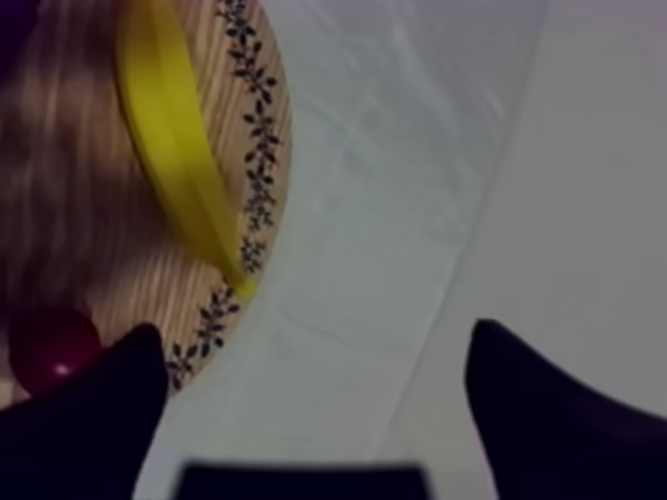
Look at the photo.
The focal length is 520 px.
Input: I want to know how far point (268,236) is from the camera. [centimeters]
Output: 30.8
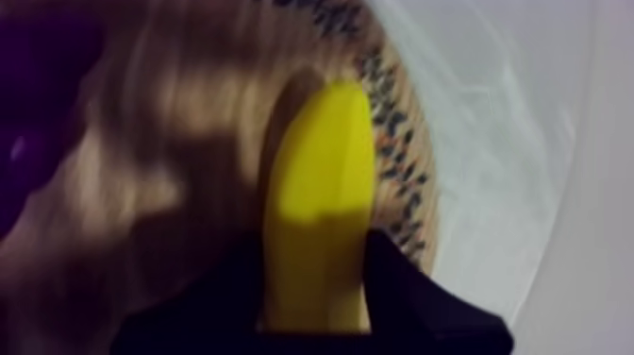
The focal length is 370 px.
Input: I want to know how far point (177,122) is from the camera. [centimeters]
Output: 10.0
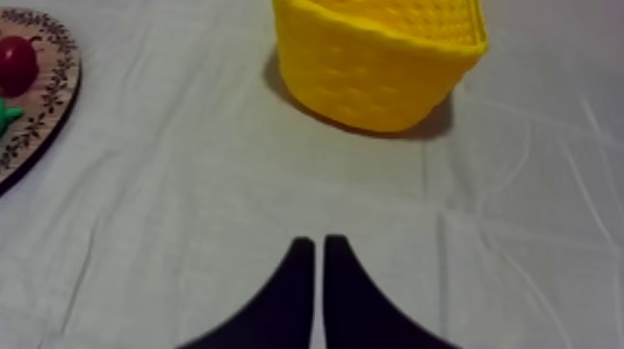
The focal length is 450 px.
Input: I want to know how far point (178,168) is from the camera. [centimeters]
Output: 32.6
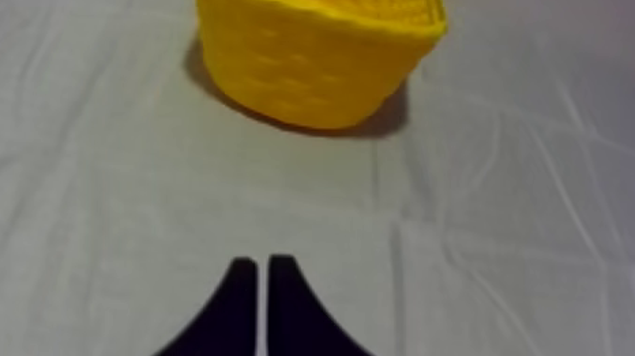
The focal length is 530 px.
Input: I want to know how far point (468,262) is from the camera. [centimeters]
Output: 34.9
